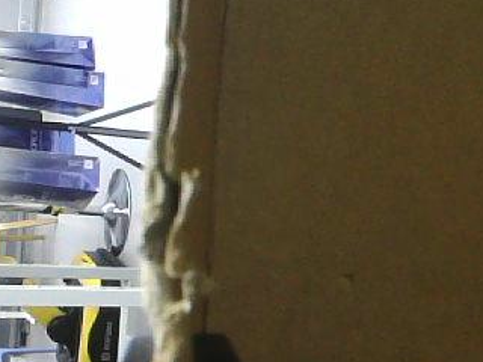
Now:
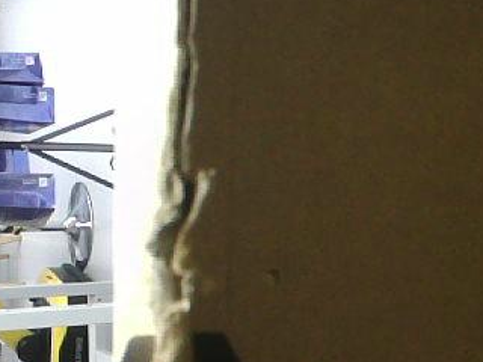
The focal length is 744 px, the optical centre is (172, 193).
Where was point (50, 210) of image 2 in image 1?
[93, 193]
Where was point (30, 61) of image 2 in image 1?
[83, 44]
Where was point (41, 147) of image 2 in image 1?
[87, 130]
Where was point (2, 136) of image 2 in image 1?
[48, 117]
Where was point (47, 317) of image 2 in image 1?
[81, 296]
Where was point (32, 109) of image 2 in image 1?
[82, 92]
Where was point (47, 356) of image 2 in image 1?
[77, 337]
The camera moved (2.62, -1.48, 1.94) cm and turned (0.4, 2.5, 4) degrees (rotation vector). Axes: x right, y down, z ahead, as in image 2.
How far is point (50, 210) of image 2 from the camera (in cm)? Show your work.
Same point in image 1: (93, 193)
Lens distortion: small
Corrected for the turn = (93, 193) rotated by (-0.4, -2.5, -4) degrees = (60, 205)
Parallax in x = 60 - 50 = 10 px
Pixels from centre = 60 - 172 = -112 px
Depth = (focal length × move right - pixels from centre × move ahead) / parallax = (744 × 2.62 - (-112) × 1.94) / 10 = (1949.28 - (-217.28)) / 10 = 2166.56 / 10 = 216.7 cm
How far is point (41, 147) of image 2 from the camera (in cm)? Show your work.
Same point in image 1: (87, 130)
Lens distortion: small
Corrected for the turn = (87, 130) rotated by (-0.4, -2.5, -4) degrees = (50, 142)
Parallax in x = 50 - 41 = 9 px, too small to triangulate
Estimated depth ≈ 232.6 cm
